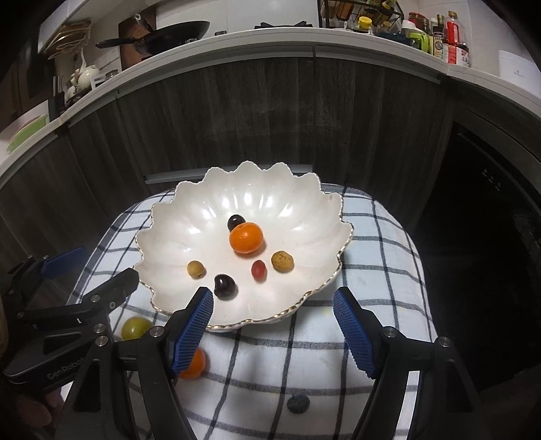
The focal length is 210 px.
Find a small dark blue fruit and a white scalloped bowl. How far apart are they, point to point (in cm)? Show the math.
Small dark blue fruit: at (224, 284), depth ≈ 23.8 cm
White scalloped bowl: at (299, 219), depth ≈ 32.2 cm
Gap across the image ≈ 12.9 cm
Depth gap = 32.2 - 23.8 = 8.4 cm
Distance = √(gap across the image² + depth gap²) = √(12.9² + 8.4²) = 15.4 cm
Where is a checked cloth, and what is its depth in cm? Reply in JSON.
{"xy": [256, 366], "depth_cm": 19.0}
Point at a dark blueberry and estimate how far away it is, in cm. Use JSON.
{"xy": [299, 402], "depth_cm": 14.8}
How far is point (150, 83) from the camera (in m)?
0.39
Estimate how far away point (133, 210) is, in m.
0.40
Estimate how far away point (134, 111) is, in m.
0.45
